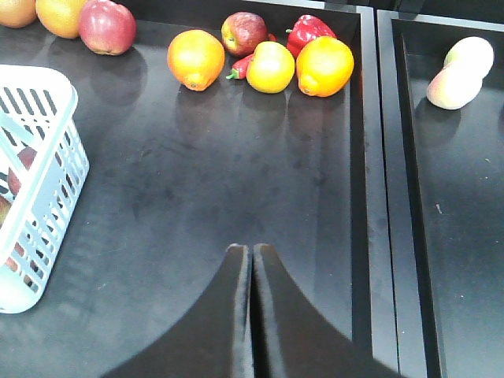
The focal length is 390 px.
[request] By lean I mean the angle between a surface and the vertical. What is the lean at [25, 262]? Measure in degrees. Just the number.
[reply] 5
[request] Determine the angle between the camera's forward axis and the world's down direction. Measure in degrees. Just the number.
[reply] 34
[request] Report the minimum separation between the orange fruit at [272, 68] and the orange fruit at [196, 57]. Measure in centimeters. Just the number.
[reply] 4.0
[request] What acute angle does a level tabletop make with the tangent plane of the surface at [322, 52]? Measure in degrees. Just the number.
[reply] 26
